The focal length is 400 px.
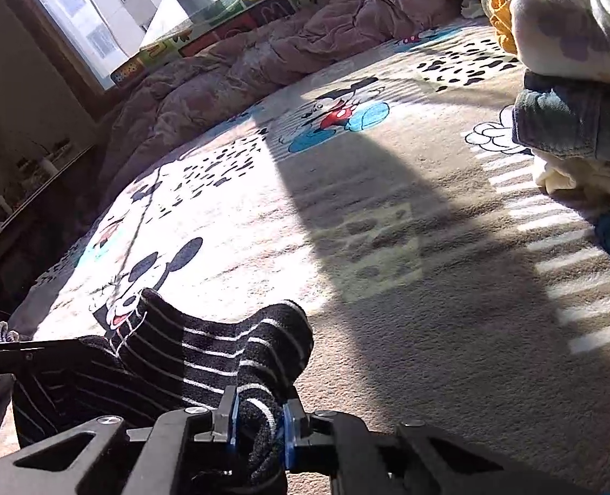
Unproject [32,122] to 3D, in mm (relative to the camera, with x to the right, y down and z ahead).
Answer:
(-1467, -751, 1800)

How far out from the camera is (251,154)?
79.8 cm

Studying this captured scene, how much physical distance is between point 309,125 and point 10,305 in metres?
1.498

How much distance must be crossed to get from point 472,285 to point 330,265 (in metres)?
0.140

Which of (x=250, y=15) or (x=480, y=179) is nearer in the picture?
(x=480, y=179)

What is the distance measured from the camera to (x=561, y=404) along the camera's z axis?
17.0cm

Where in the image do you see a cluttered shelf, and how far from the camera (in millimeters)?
(9, 193), 1733 millimeters

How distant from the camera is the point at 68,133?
6.046ft

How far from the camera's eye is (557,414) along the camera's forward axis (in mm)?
167

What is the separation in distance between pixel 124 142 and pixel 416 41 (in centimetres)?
124.3

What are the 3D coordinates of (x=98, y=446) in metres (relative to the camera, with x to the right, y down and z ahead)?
(-0.042, 0.040, 0.069)

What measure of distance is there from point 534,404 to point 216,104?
1387mm

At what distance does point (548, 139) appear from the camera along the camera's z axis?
259mm

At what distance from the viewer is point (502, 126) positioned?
1.393ft

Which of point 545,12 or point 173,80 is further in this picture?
point 173,80

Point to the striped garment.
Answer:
(199, 362)

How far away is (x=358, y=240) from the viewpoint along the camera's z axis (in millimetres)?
380

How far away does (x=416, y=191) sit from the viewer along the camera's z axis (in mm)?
398

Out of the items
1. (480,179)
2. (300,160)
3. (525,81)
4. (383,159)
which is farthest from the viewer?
(300,160)
